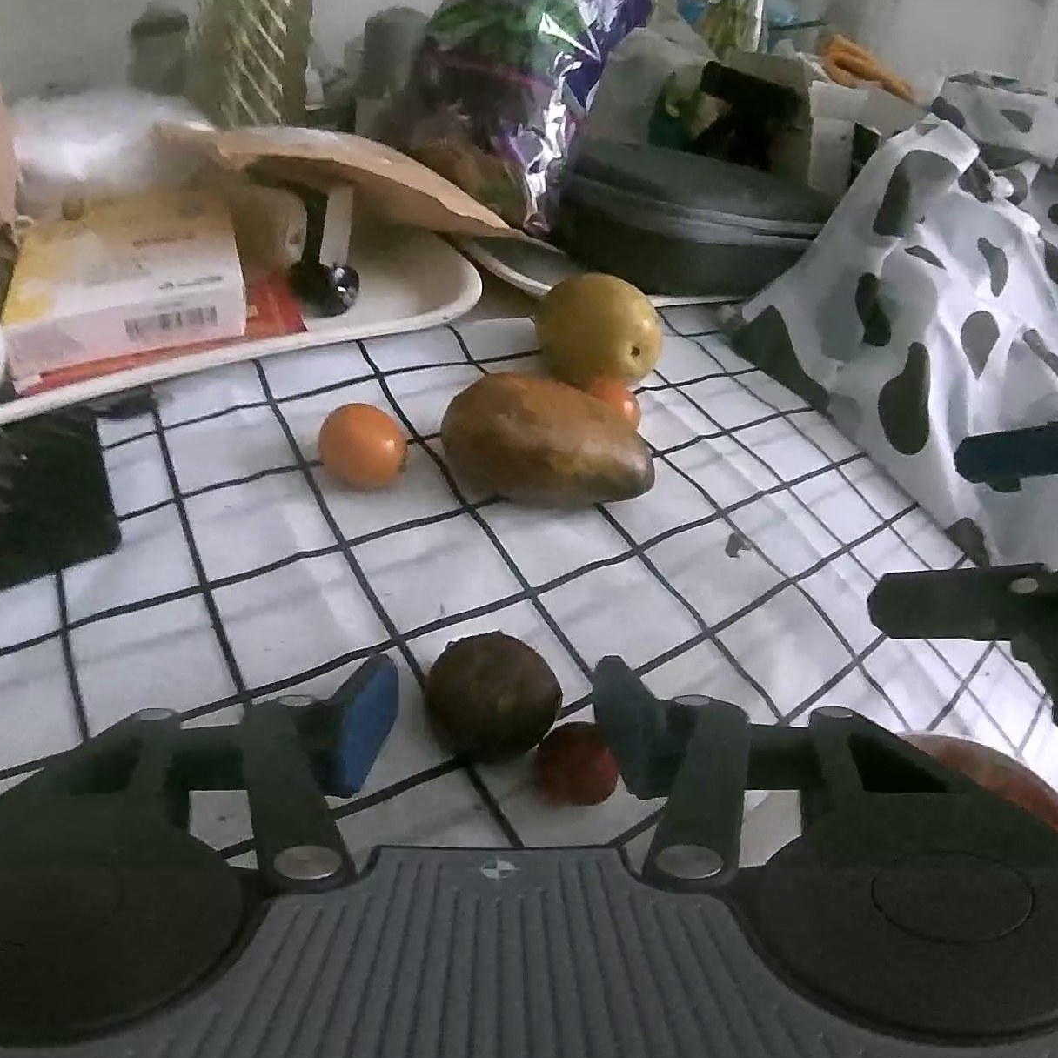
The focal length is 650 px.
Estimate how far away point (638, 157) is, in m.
0.35
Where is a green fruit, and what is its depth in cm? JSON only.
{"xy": [595, 325], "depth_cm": 25.7}
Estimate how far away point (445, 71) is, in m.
0.30
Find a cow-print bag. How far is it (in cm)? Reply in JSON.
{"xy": [1006, 266], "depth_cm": 32.3}
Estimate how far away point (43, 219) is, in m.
0.24
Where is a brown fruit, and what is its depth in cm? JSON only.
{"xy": [527, 439], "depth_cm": 20.8}
